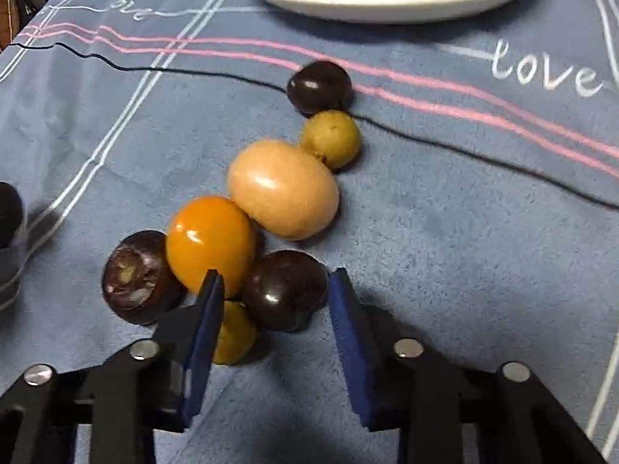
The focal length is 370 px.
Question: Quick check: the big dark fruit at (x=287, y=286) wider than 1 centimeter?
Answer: yes

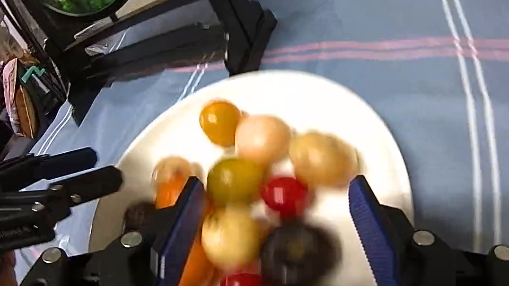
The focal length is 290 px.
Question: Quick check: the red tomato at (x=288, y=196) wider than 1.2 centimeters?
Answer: yes

